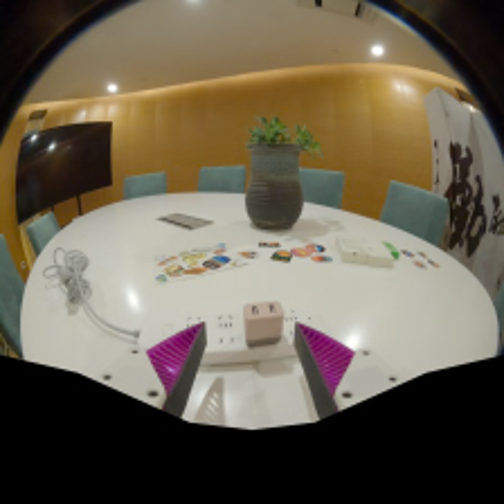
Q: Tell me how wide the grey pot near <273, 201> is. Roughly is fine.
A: About 16 centimetres, judging by the image.
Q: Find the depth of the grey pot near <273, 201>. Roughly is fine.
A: Maybe 58 centimetres.
